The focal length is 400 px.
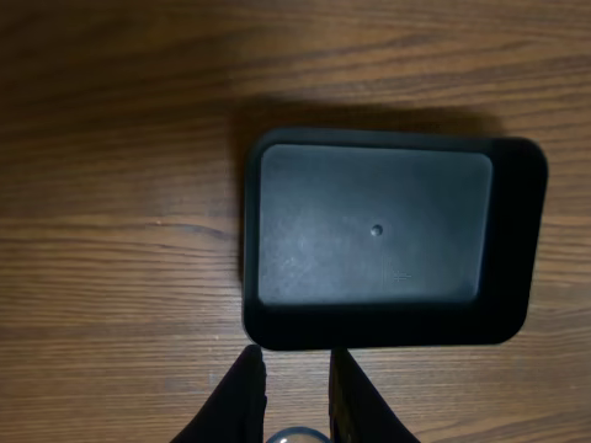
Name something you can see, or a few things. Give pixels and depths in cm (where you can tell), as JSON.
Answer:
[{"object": "glass test tube", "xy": [297, 433]}, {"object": "desk", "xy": [58, 271], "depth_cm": 25.6}, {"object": "black tray", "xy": [520, 246], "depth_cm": 26.0}]

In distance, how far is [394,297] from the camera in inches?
11.30

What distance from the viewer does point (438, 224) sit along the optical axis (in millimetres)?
282

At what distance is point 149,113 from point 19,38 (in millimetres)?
84

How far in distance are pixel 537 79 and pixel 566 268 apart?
5.67 inches

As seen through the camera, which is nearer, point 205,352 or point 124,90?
point 124,90

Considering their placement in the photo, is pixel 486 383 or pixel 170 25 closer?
pixel 170 25

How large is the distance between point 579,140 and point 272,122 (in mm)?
223

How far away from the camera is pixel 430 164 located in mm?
274

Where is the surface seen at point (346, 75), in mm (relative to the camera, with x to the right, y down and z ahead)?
(33, -95, 260)

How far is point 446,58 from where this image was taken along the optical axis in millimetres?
267

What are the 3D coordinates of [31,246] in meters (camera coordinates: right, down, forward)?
(-0.168, 0.016, 0.251)

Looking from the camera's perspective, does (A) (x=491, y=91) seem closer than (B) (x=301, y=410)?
Yes

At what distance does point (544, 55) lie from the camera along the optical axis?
27.5 centimetres

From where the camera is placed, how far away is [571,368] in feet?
1.050

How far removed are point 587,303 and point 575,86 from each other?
166 millimetres

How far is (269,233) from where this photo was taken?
26.7cm

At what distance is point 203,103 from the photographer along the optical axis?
9.86 inches
